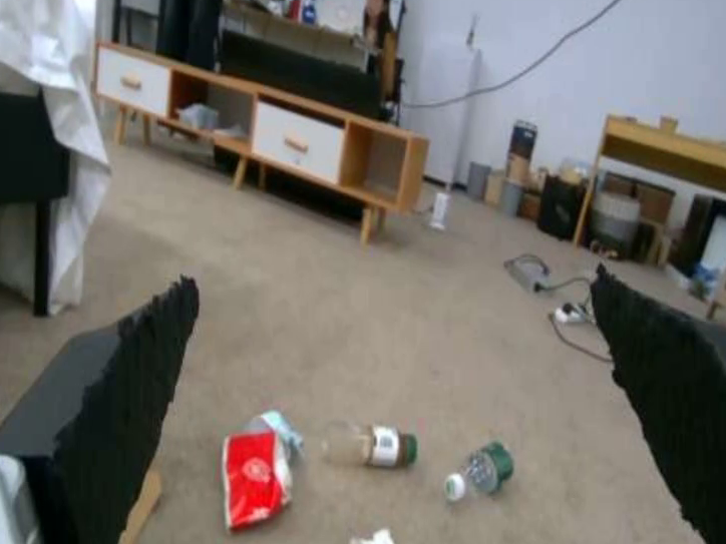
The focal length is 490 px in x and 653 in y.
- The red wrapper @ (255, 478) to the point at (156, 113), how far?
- 2.08 m.
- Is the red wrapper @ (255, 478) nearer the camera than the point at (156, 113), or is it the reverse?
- The red wrapper @ (255, 478).
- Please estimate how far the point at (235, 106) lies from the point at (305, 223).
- 0.67 m.
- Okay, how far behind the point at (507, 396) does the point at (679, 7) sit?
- 2.96 m.
